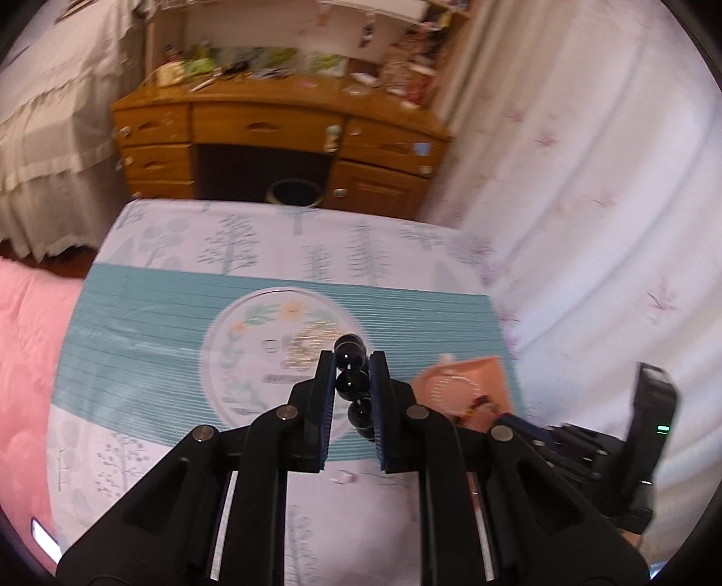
Please report the distance between the lens and the spot at pixel (325, 159). (Unit: cm) A rough figure will do. -> 83
Distance of the spot at pixel (187, 103) relative to the spot at pixel (441, 246) (cm)? A rough figure will do. -> 84
Which one is closer up, the spot at pixel (441, 246) or the spot at pixel (389, 308)? -> spot at pixel (389, 308)
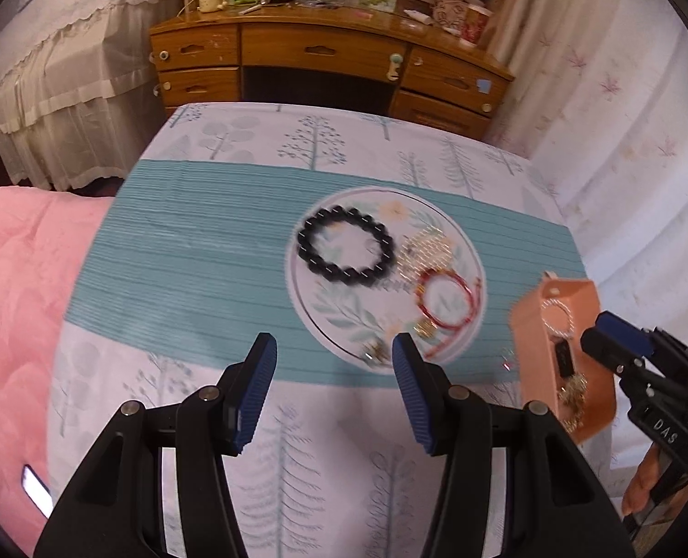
Please report the distance between the lens and the spot at pixel (569, 349). (Unit: cm) A rough figure will do. -> 22
Distance of the spot at pixel (569, 349) relative to the spot at pixel (542, 94) (cm)? A rough figure will do. -> 69
Which one is closer up, the spot at pixel (165, 334) or the spot at pixel (266, 483)? -> spot at pixel (266, 483)
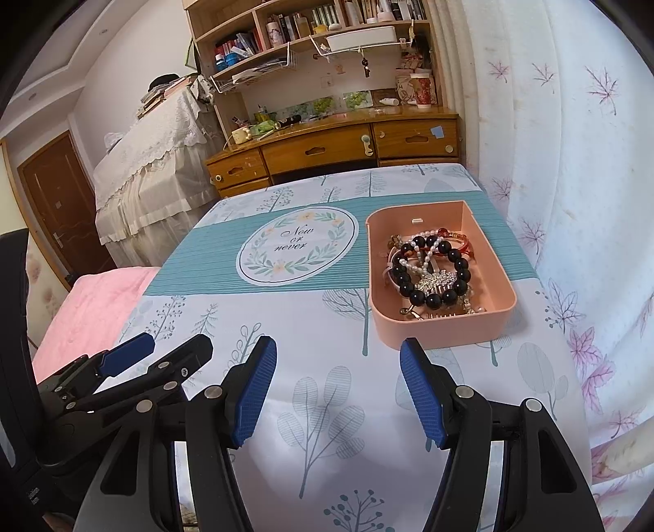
Please report the distance between the lens and the spot at pixel (454, 343). (Unit: cm) A rough figure will do. -> 20
Distance of the spot at pixel (454, 343) relative to the spot at pixel (254, 383) (cm)? A rough figure will do. -> 18
